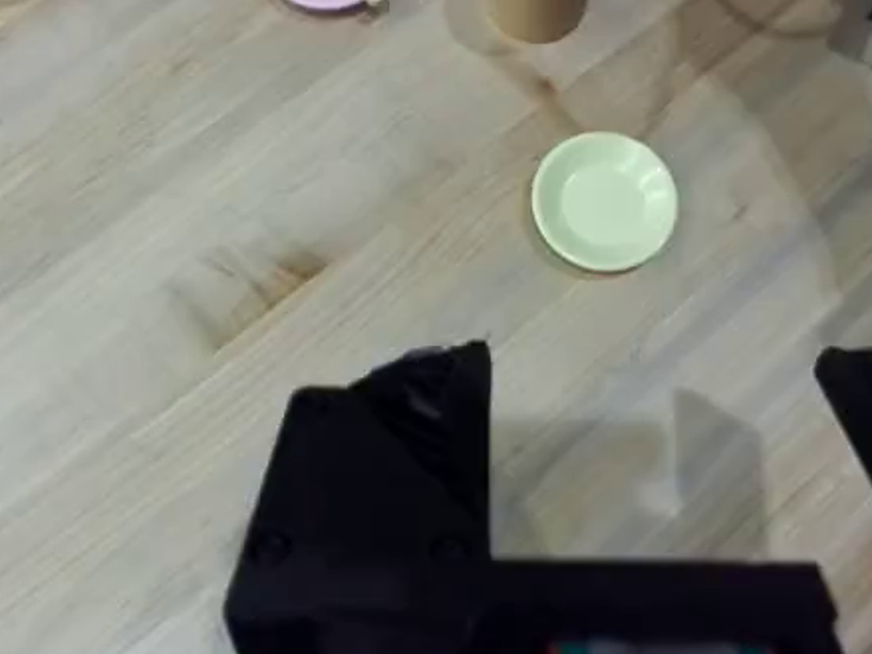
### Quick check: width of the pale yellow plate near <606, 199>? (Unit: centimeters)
That'd be about 7.8 centimeters.

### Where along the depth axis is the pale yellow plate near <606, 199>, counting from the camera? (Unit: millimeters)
The camera is 399 millimeters from the pale yellow plate near <606, 199>.

